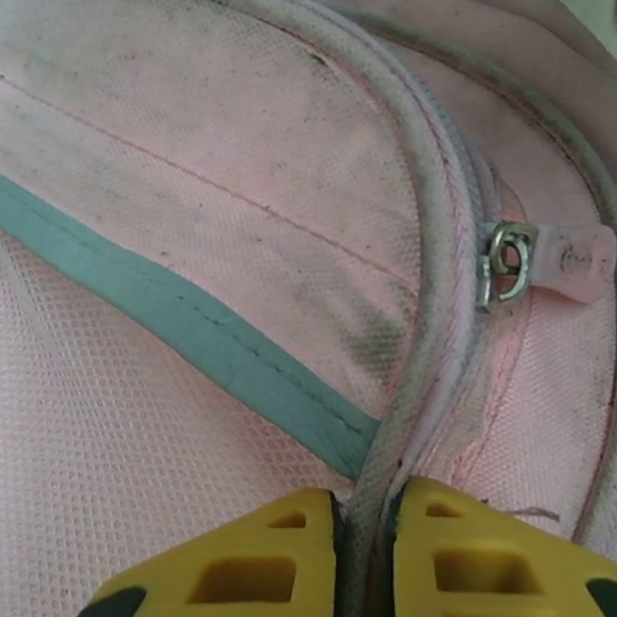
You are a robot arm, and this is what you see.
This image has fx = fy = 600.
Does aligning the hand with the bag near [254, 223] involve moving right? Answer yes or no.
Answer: no
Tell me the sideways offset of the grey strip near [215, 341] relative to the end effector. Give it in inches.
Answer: 1.1 to the left
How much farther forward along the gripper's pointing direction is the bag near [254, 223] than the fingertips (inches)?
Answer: 1.9
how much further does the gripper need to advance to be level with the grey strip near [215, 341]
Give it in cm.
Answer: 2.9
